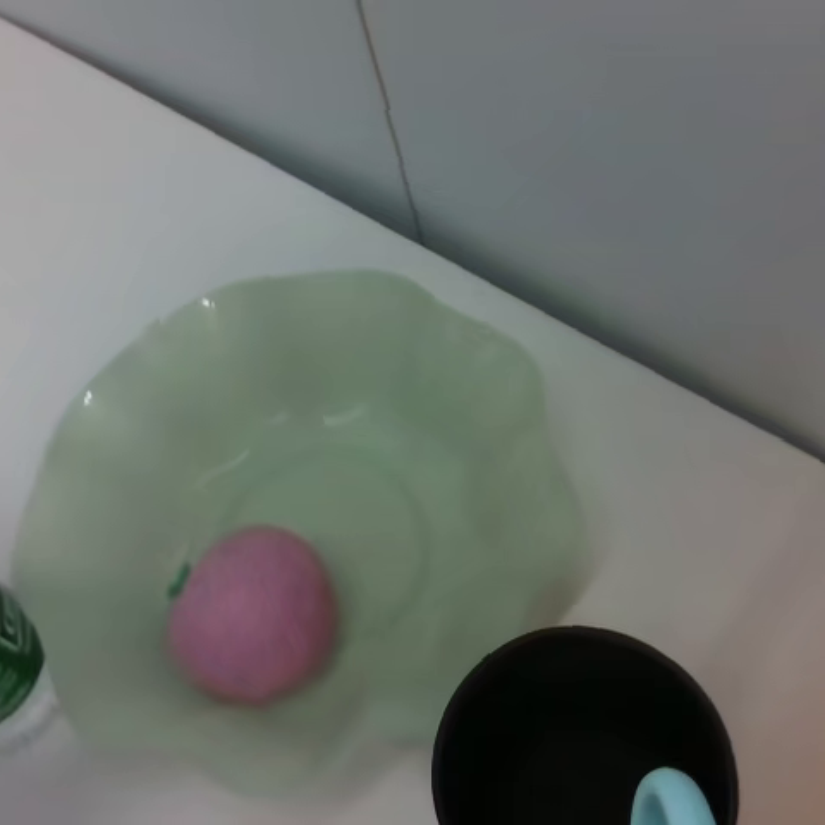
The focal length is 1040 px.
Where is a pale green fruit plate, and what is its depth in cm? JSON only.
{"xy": [336, 408], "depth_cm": 46.7}
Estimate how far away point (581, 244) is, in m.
0.442
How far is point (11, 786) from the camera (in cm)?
42.1
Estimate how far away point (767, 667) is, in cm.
39.0
